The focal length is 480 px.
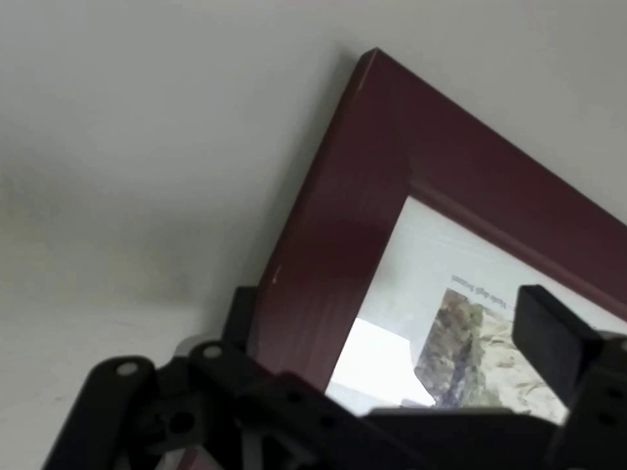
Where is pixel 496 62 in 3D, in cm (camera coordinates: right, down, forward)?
(7.8, -7.4, 20.8)

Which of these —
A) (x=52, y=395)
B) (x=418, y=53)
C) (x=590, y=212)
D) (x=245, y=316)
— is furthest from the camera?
(x=590, y=212)

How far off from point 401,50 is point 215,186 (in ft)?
0.302

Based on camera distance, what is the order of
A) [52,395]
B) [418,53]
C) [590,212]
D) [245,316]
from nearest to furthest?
[245,316] < [52,395] < [418,53] < [590,212]

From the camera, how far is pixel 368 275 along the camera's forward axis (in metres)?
0.184

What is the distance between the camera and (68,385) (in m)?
0.158

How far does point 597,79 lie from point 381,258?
14.2 centimetres

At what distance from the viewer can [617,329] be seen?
0.253 m

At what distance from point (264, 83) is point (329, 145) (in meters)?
0.032

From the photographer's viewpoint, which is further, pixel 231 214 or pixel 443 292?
pixel 443 292

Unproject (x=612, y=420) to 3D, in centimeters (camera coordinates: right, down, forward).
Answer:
(5.3, 3.3, 8.6)

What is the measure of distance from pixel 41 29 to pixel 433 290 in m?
0.170

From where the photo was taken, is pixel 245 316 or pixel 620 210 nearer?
pixel 245 316

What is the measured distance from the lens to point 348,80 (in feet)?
0.604

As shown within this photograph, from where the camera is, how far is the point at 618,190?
0.803 ft

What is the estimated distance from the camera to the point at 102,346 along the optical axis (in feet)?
0.527

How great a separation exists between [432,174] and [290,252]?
2.60 inches

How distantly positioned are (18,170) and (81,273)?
0.122 ft

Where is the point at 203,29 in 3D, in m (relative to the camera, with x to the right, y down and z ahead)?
(-0.037, -0.070, 0.161)

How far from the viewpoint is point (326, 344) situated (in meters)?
0.179

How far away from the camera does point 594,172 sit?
23.7 cm

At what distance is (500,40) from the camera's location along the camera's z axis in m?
0.207

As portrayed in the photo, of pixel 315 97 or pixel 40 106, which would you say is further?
pixel 315 97
